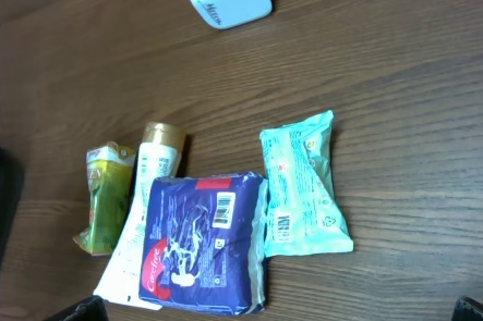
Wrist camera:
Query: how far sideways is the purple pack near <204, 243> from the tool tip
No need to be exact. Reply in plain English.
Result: Maybe 3 in to the left.
